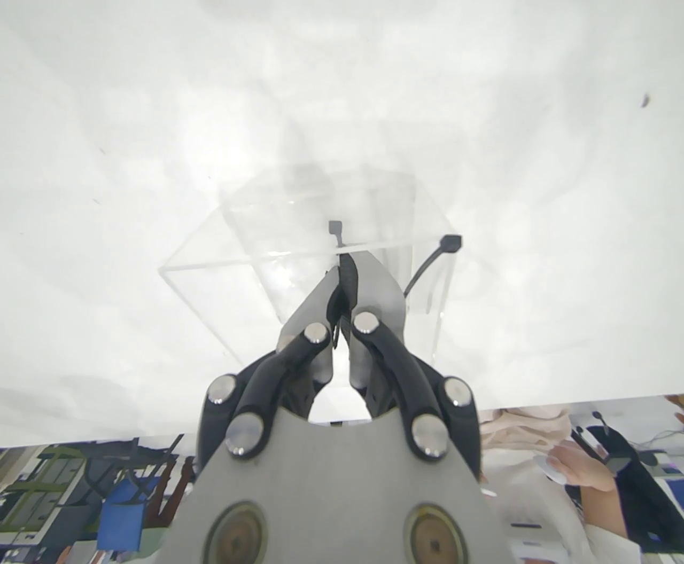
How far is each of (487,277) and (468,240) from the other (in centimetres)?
3.2

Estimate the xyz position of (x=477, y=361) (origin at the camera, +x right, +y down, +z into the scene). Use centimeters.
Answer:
(10.9, 7.7, 20.0)

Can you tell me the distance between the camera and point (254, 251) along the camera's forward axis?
4.82 inches

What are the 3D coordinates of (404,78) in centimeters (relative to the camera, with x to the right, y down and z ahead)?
(1.9, -6.1, 7.7)

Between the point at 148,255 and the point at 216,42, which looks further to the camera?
the point at 148,255

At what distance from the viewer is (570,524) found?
662 millimetres

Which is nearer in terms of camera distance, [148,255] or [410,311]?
[148,255]

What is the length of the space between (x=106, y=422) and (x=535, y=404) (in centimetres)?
51.6

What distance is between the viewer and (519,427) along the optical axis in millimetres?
838

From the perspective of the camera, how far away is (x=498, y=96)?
0.08 meters

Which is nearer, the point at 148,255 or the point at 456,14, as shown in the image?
the point at 456,14

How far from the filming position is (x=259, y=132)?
8.6cm

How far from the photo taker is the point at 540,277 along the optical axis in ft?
0.45

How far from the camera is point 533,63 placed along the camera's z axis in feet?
0.25

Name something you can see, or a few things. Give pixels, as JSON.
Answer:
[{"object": "clear plastic box", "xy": [245, 256]}]

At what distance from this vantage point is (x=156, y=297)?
0.14 meters

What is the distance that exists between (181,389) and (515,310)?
29.9 centimetres
